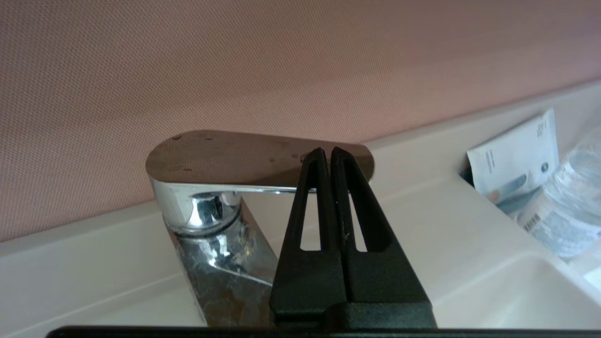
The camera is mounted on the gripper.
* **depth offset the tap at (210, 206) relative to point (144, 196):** -9.2 centimeters
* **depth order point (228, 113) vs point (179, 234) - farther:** Point (228, 113)
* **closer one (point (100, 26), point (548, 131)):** Point (100, 26)
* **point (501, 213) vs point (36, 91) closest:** Point (36, 91)
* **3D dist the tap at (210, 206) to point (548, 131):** 41.4 centimeters
